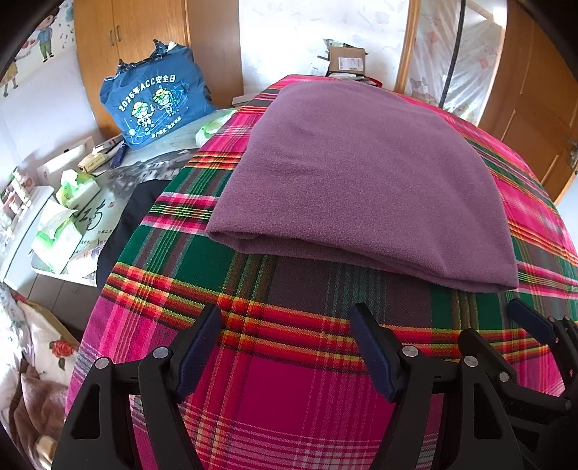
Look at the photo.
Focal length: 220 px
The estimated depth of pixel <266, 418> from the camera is 3.5 inches.
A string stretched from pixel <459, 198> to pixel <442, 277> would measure 2.5 inches.
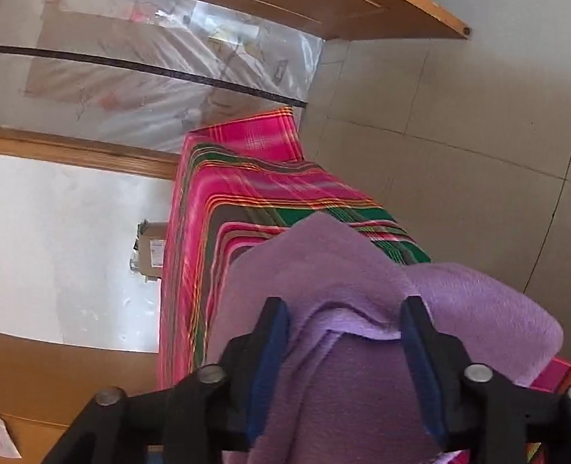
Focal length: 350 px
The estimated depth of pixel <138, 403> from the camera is 3.1 inches.
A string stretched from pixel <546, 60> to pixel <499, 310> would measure 32.1 inches.
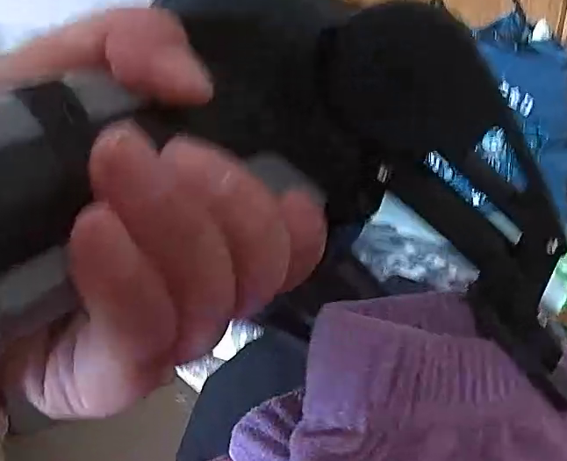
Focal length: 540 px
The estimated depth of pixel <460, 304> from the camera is 6.9 inches.
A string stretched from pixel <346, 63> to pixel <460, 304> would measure 3.7 inches.
